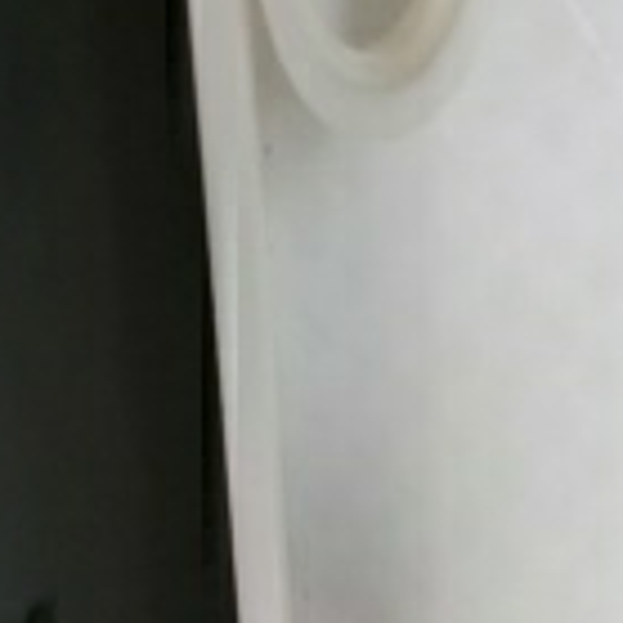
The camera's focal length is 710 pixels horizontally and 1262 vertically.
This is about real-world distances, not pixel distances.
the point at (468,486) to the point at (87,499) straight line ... 7.1 centimeters
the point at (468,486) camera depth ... 13.4 centimeters
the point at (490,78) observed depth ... 12.1 centimeters
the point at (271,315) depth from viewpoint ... 12.7 centimeters
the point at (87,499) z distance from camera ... 13.3 centimeters
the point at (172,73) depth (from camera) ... 12.1 centimeters
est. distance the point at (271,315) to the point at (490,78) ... 4.5 centimeters
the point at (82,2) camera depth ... 11.9 centimeters
